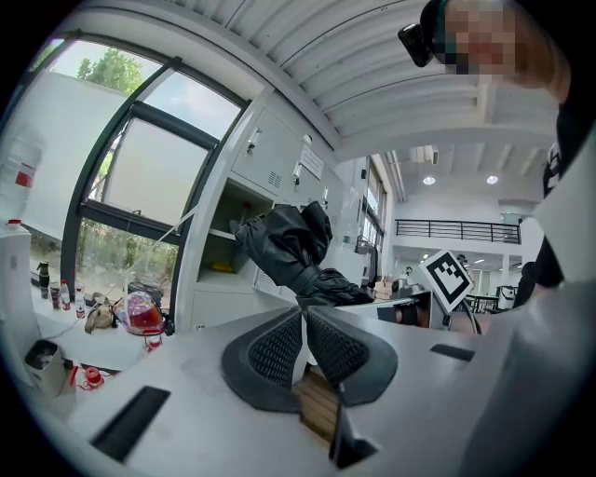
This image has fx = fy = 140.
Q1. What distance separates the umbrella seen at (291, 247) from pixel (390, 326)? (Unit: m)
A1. 0.126 metres

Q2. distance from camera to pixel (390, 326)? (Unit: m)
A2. 0.064 metres

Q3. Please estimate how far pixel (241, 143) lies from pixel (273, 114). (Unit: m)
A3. 0.288 metres

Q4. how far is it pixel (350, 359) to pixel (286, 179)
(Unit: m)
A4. 0.749 metres

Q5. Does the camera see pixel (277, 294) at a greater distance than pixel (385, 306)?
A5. yes

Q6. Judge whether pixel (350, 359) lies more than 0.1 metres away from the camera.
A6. no

